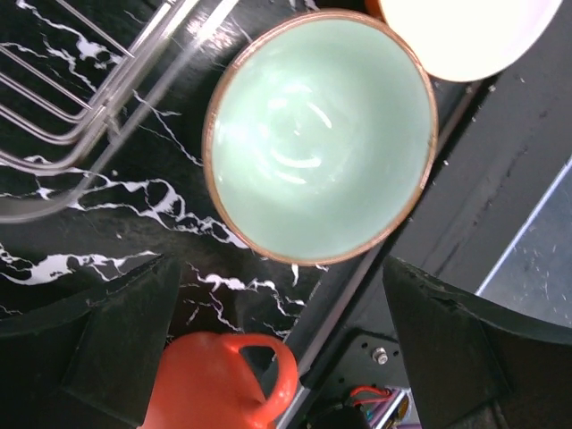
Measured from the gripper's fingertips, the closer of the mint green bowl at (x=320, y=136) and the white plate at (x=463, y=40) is the mint green bowl.
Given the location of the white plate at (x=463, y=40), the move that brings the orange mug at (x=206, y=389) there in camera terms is 137 millimetres to the right, 189 millimetres up and 19 millimetres back.
